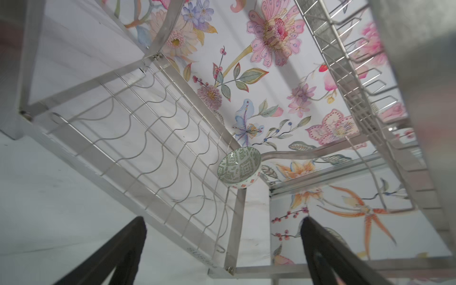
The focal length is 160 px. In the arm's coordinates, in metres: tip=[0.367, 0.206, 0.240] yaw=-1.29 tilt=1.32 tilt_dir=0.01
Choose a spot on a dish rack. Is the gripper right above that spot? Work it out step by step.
Dish rack: at (130, 126)
Going straight down, the gripper lands at: (100, 260)
Offset right in the image ≈ -0.045 m (measured in the arm's xy plane; from this camera angle, the point appears right of the landing spot)
Offset up in the image ≈ 0.194 m
Image right, in the arm's axes = (cos(yaw), sin(yaw)) = (cos(-1.29), sin(-1.29)) = (0.277, -0.961)
Image up, in the arm's axes = (-sin(yaw), cos(yaw)) = (0.961, 0.277)
Move = offset right × image right + offset up × image up = -0.045 × (0.277, -0.961) + 0.194 × (0.961, 0.277) = (0.174, 0.097) m
Goal = tip + move = (0.367, 0.206) + (0.174, 0.097) = (0.541, 0.303) m
Distance to move = √(0.174² + 0.097²) = 0.199 m
Lined up (within 0.02 m)? 0.199 ≥ 0.02, so no
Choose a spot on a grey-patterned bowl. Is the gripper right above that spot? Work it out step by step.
Grey-patterned bowl: at (239, 165)
Going straight down, the gripper lands at: (100, 260)
Offset right in the image ≈ 0.236 m
Offset up in the image ≈ 0.223 m
Image right, in the arm's axes = (cos(yaw), sin(yaw)) = (cos(-1.29), sin(-1.29)) = (0.277, -0.961)
Image up, in the arm's axes = (-sin(yaw), cos(yaw)) = (0.961, 0.277)
Move = offset right × image right + offset up × image up = 0.236 × (0.277, -0.961) + 0.223 × (0.961, 0.277) = (0.280, -0.165) m
Goal = tip + move = (0.367, 0.206) + (0.280, -0.165) = (0.647, 0.041) m
Distance to move = √(0.280² + (-0.165)²) = 0.325 m
Lined up (within 0.02 m)? 0.325 ≥ 0.02, so no
